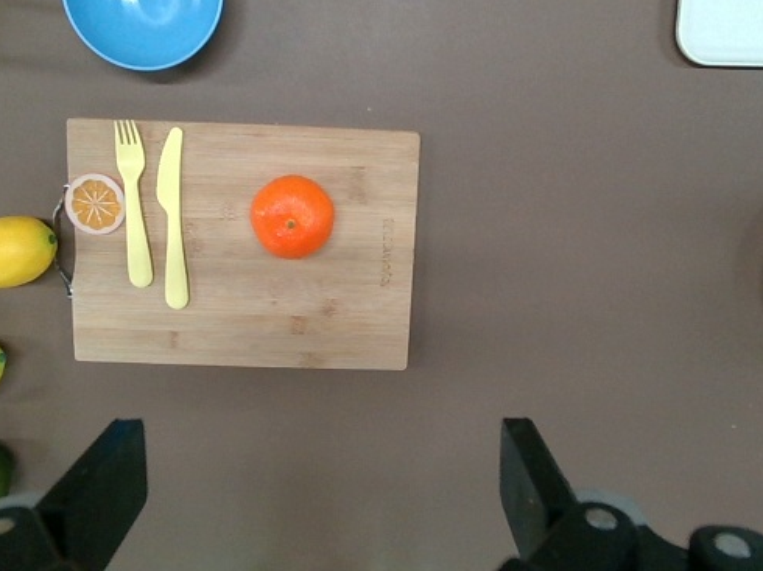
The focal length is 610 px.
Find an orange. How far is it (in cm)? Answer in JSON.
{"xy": [290, 209], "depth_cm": 52.2}
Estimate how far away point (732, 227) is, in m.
0.611
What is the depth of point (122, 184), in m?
0.565
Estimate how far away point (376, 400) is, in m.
0.622
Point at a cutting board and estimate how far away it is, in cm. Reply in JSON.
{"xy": [324, 310], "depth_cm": 59.5}
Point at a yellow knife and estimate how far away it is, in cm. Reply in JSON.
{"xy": [168, 170], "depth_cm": 56.4}
